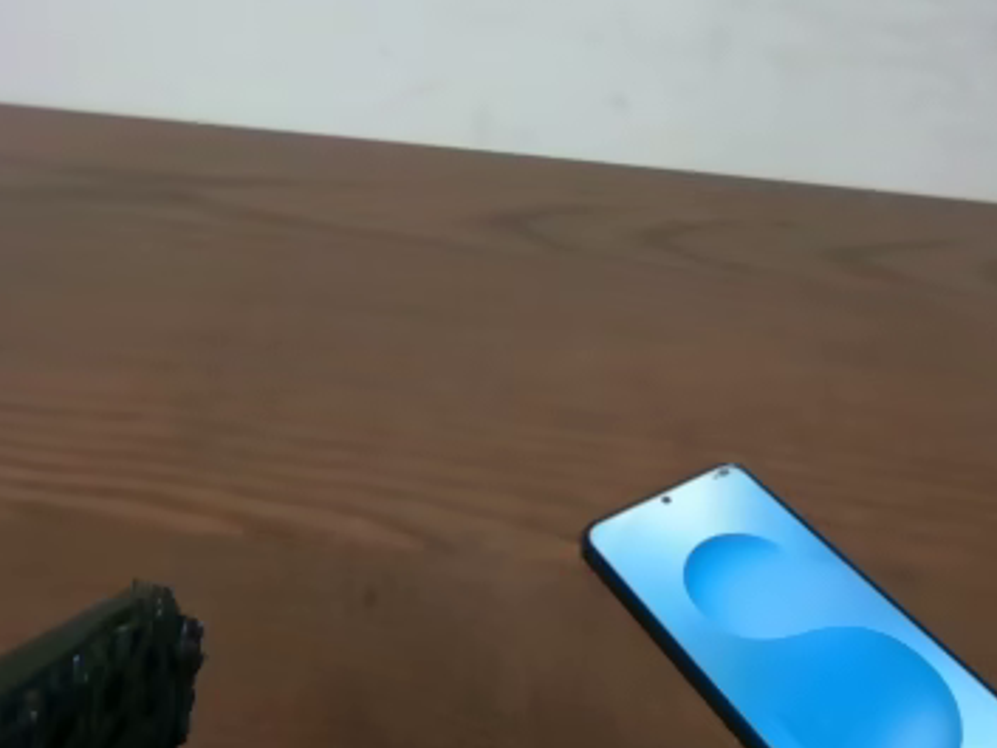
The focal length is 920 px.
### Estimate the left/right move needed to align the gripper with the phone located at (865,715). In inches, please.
3.0 to the right

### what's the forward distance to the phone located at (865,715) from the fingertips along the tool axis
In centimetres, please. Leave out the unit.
11.9

